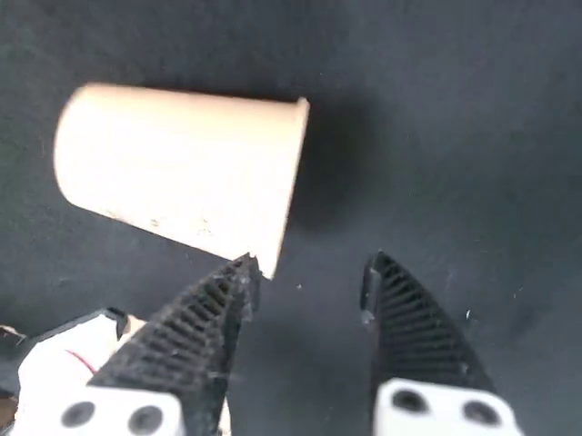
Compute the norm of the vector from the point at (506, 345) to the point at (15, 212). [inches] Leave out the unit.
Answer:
11.7
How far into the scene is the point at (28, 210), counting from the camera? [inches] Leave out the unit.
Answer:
8.3
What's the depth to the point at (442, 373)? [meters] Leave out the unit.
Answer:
0.085
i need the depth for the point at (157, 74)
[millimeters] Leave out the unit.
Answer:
190
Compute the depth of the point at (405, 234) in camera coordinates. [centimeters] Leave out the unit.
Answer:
23.5
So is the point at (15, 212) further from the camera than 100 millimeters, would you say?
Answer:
yes
